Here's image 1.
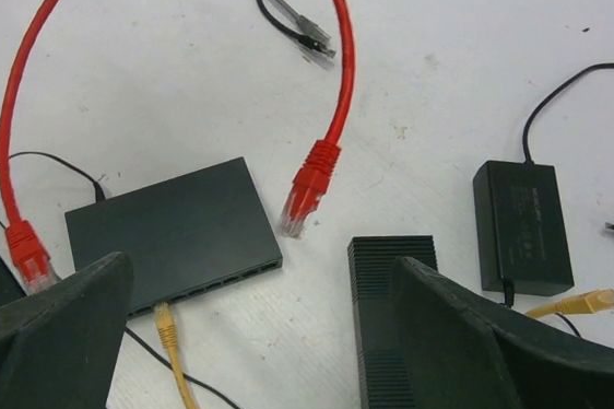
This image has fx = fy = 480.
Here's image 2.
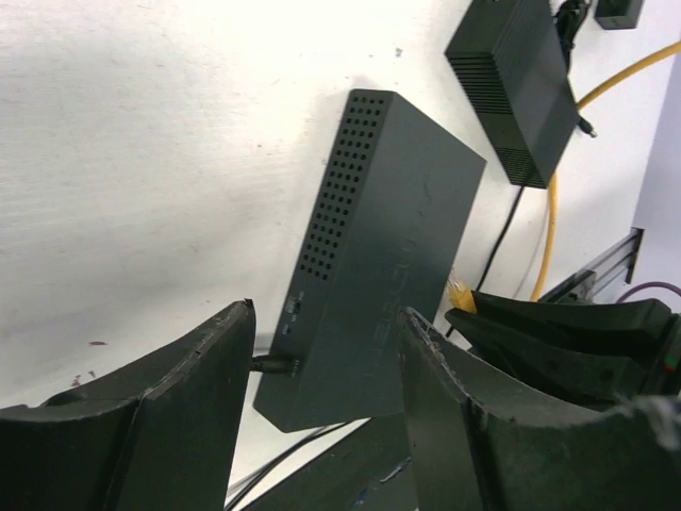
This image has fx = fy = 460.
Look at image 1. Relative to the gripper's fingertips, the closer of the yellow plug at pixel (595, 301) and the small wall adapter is the yellow plug.
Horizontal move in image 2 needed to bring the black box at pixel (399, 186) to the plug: right.
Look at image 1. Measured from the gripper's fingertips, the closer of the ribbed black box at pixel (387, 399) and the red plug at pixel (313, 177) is the red plug.
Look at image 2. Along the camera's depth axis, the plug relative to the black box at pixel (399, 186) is farther.
